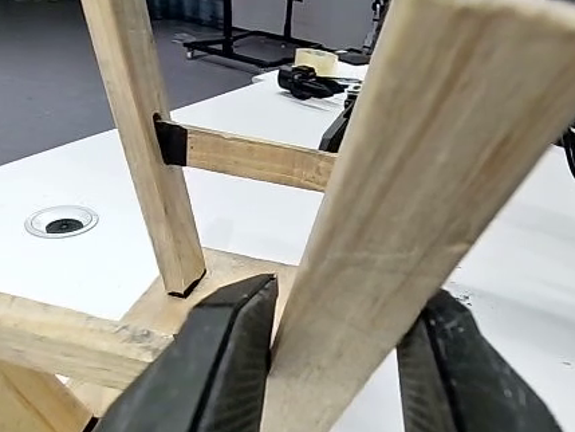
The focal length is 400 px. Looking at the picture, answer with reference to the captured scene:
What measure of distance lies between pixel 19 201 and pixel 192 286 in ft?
0.796

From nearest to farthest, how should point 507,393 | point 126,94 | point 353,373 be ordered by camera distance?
point 507,393 → point 353,373 → point 126,94

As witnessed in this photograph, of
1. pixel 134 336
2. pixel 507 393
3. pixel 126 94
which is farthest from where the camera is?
pixel 126 94

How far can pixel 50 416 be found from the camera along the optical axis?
0.594ft

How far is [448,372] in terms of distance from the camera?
0.058 m

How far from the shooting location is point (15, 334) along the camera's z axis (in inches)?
5.00

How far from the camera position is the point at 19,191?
0.460 metres

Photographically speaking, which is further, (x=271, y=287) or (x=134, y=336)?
(x=134, y=336)

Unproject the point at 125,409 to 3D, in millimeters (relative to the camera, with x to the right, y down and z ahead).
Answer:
(-23, 27, 58)

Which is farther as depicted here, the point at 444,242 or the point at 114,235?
the point at 114,235

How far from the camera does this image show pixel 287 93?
3.062ft

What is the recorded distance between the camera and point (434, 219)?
62 millimetres

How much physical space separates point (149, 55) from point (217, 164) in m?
0.065

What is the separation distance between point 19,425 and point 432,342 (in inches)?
6.98

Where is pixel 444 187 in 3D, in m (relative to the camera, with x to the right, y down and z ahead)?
(0.024, -0.004, 0.060)

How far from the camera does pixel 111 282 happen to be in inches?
13.87

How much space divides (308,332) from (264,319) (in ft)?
0.034

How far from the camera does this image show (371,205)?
6.4 cm

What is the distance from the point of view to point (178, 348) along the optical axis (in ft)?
0.222

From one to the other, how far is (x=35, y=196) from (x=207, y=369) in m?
0.463

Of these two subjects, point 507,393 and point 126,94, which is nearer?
point 507,393

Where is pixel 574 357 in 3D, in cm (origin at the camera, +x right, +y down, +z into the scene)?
(24.0, 11.7, 30.2)

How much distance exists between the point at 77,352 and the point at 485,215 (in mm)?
117
